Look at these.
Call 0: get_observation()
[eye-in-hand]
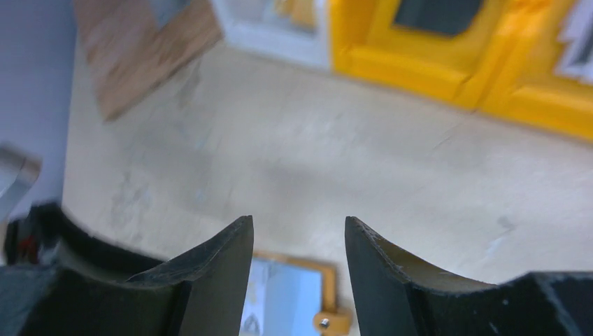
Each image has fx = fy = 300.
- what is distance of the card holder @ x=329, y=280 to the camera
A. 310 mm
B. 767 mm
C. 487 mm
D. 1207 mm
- A. 310 mm
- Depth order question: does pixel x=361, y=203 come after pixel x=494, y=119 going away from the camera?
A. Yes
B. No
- A. Yes
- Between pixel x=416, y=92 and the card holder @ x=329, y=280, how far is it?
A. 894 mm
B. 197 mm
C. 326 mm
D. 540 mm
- B. 197 mm
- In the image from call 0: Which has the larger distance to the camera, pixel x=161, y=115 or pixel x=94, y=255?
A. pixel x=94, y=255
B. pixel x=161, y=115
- B. pixel x=161, y=115
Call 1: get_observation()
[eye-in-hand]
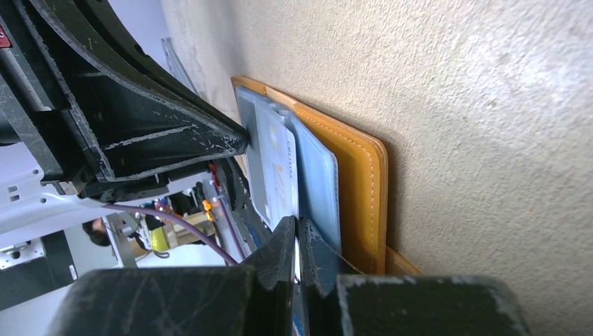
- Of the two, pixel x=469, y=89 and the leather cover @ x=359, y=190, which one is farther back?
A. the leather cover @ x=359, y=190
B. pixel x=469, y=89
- A. the leather cover @ x=359, y=190
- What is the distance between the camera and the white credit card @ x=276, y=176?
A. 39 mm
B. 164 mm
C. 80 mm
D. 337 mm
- B. 164 mm
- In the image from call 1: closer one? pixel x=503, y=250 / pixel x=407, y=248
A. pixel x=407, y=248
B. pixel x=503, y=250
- B. pixel x=503, y=250
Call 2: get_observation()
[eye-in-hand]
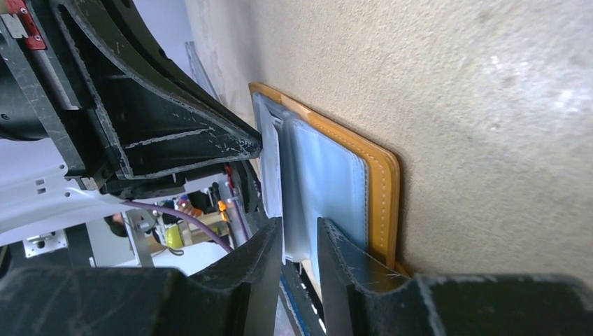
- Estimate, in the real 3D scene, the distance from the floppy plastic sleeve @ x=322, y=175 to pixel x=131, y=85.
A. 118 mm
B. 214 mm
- A. 118 mm
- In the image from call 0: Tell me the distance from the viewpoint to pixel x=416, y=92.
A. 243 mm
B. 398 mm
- A. 243 mm
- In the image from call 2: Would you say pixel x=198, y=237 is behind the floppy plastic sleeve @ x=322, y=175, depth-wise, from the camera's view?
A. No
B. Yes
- B. Yes
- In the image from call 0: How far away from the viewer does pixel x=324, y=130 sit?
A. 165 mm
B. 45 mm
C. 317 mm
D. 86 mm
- C. 317 mm
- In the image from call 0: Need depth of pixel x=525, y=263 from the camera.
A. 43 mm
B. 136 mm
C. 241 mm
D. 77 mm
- C. 241 mm
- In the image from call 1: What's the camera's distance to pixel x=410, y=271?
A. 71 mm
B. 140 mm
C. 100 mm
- C. 100 mm
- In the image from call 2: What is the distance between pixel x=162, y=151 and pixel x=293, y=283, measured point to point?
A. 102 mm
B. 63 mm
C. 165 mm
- C. 165 mm
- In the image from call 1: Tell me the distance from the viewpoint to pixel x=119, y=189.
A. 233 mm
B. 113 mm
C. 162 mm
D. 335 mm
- D. 335 mm
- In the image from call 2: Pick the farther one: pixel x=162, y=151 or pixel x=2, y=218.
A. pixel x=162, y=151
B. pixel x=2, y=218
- B. pixel x=2, y=218
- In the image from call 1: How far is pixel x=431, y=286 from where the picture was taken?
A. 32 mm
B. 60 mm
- A. 32 mm
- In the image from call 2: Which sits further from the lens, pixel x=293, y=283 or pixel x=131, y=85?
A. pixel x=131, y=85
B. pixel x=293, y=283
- B. pixel x=293, y=283
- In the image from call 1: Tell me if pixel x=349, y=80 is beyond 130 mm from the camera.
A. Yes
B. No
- B. No
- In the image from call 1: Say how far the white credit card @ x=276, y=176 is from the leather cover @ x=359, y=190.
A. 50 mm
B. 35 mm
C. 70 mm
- C. 70 mm
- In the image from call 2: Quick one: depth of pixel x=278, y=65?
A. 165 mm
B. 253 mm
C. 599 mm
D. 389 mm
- A. 165 mm
